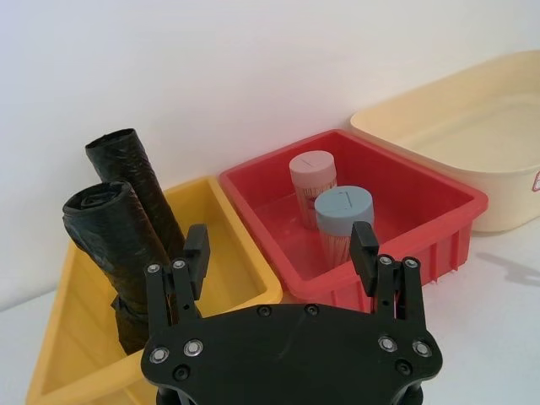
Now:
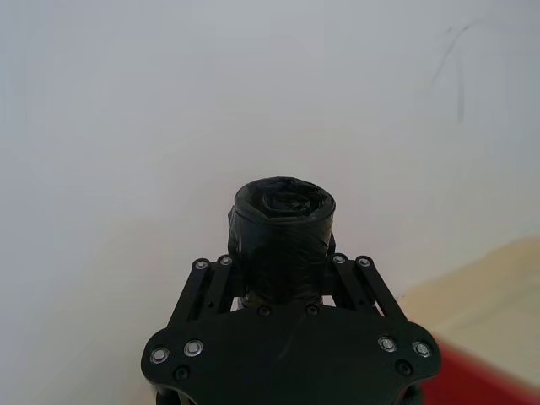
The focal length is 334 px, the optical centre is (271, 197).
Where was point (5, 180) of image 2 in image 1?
out of view
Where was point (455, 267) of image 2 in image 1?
[430, 81]
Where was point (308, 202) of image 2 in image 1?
moved
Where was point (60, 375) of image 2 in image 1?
[36, 164]
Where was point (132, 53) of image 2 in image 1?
out of view
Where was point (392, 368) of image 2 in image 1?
on the gripper
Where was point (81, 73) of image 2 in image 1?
out of view
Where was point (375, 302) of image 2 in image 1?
on the gripper
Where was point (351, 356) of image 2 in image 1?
on the gripper
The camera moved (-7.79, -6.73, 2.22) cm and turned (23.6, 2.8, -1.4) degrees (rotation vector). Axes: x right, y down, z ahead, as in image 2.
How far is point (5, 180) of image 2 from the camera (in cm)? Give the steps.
In image 1: out of view, so can't triangulate
Estimated depth ~ 29.6 cm
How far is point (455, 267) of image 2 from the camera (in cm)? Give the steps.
In image 1: (430, 81)
Lens distortion: small
With the camera's turn undone = (430, 81) rotated by (-23.6, -2.8, 1.4) degrees = (404, 227)
Parallax in x = 404 - 455 = -51 px
Pixels from centre = 404 - 271 = 133 px
Depth = (focal length * move right - pixels from centre * move ahead) / parallax = (334 * (-7.79) - 133 * 2.22) / (-51) = (-2601.86 - 295.26) / (-51) = -2897.12 / (-51) = 56.8 cm
